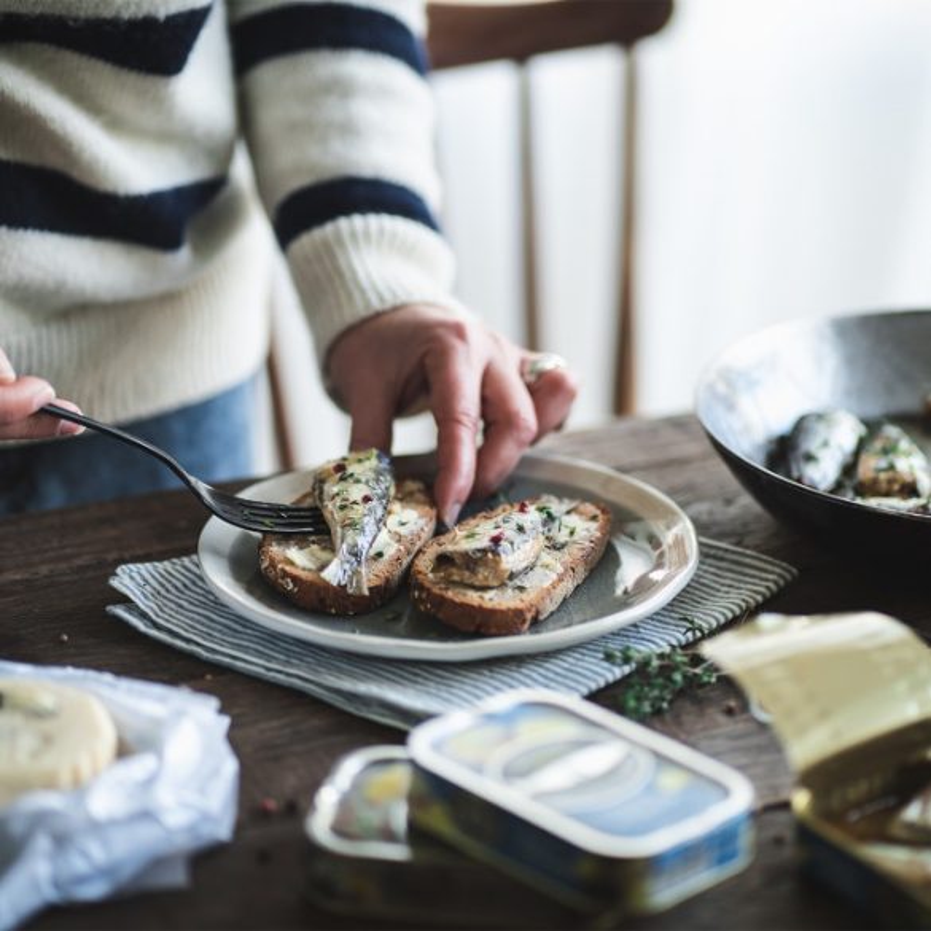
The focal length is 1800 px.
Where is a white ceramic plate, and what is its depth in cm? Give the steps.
Location: (417, 635)
Opposite edges: (217, 592), (694, 554)
Span in the image = sqrt((694 - 217)^2 + (592 - 554)^2) = 479 px
True span ≈ 20.1 cm
Depth = focal length * true span / span in the image = 1800 * 20.1 / 479 = 75.5 cm
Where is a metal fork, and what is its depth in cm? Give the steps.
Location: (207, 494)
Opposite edges: (42, 408), (328, 532)
Span in the image = sqrt((328 - 42)^2 + (532 - 408)^2) = 312 px
True span ≈ 13.6 cm
Depth = focal length * true span / span in the image = 1800 * 13.6 / 312 = 78.5 cm
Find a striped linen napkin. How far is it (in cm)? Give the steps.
Location: (427, 683)
Opposite edges: (116, 616), (794, 573)
Span in the image = sqrt((794 - 116)^2 + (616 - 573)^2) = 679 px
True span ≈ 27.1 cm
Depth = focal length * true span / span in the image = 1800 * 27.1 / 679 = 71.8 cm
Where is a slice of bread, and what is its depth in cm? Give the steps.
Location: (521, 588)
Opposite edges: (422, 610), (610, 535)
Span in the image = sqrt((610 - 422)^2 + (610 - 535)^2) = 202 px
True span ≈ 8.3 cm
Depth = focal length * true span / span in the image = 1800 * 8.3 / 202 = 74.0 cm
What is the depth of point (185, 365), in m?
1.02
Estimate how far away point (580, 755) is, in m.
0.58
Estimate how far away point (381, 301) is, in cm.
90.7
